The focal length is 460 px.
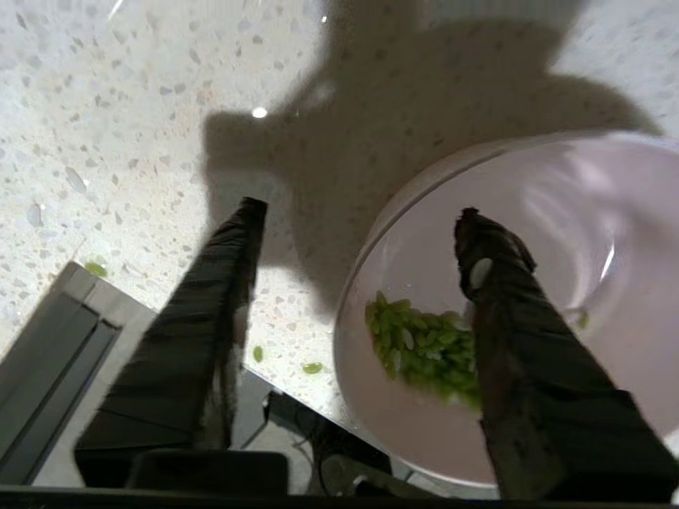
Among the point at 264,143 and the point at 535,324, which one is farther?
the point at 264,143

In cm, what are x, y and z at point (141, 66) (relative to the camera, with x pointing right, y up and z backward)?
(-6.2, 5.9, -14.2)

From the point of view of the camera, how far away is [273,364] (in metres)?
0.195

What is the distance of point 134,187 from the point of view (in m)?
0.158

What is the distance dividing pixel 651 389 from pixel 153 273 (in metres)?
0.183

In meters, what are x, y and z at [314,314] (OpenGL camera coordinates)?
(-0.010, -0.025, -0.187)

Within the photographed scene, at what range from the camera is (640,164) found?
0.146 meters

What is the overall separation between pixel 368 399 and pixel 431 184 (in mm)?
80

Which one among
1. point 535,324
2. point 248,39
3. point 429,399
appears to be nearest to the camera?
point 535,324

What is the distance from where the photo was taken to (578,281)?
186 mm

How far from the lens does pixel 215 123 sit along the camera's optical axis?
152mm

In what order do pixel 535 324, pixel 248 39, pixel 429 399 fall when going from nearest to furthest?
pixel 535 324 < pixel 248 39 < pixel 429 399

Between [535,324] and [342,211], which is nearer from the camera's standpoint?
[535,324]

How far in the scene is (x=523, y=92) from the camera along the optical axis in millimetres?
157

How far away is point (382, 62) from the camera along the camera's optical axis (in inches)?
5.87

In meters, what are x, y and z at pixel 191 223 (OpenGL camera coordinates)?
(-0.054, 0.011, -0.165)

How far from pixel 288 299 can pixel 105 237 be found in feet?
0.235

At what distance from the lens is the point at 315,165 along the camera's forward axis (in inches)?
6.36

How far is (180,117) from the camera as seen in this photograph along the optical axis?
0.492 ft

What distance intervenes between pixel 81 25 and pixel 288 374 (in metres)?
0.147

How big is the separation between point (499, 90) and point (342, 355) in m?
0.102

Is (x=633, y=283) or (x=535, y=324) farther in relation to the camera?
(x=633, y=283)

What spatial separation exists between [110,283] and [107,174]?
4.5cm
